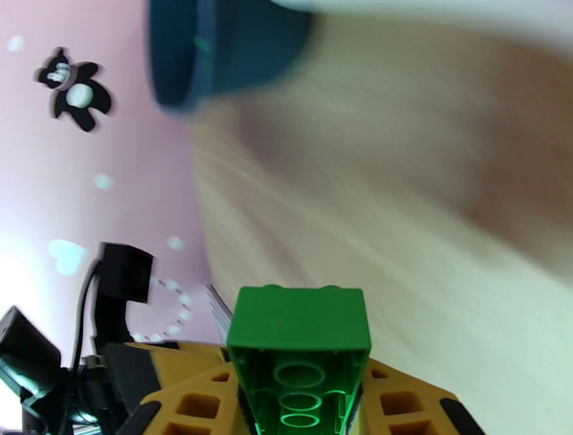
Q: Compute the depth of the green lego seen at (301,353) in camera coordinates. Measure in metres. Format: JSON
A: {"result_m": 0.064}
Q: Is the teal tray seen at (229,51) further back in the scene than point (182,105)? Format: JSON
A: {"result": false}
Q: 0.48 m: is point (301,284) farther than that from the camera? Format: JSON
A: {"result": false}
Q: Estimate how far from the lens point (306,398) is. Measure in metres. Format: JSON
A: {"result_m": 0.075}
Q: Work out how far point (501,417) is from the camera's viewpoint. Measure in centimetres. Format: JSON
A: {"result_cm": 10.0}
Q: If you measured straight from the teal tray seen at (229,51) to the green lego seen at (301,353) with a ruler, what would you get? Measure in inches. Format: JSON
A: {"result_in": 4.5}
